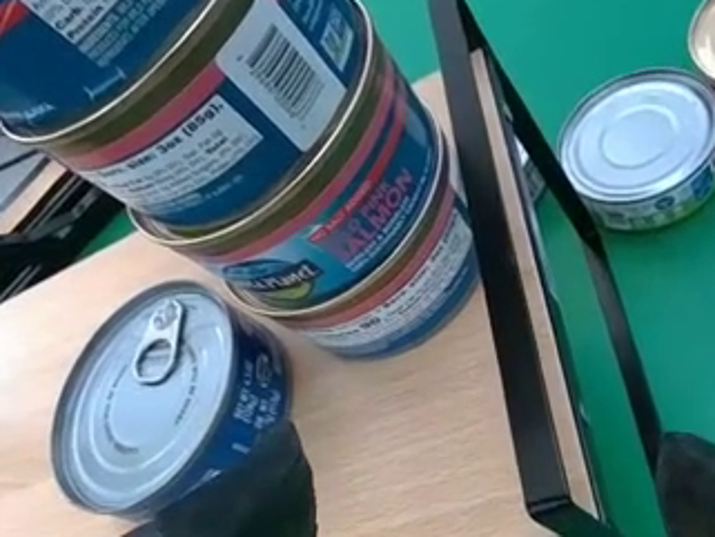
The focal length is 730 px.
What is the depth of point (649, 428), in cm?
34.2
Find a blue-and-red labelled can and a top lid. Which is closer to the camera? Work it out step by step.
Blue-and-red labelled can: pixel (297, 252), depth ~ 18.7 cm
Top lid: pixel (644, 128), depth ~ 38.1 cm
Comparison: 18.7 < 38.1
Closer to the camera: blue-and-red labelled can
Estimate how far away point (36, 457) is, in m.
0.316
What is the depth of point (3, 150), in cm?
82.0
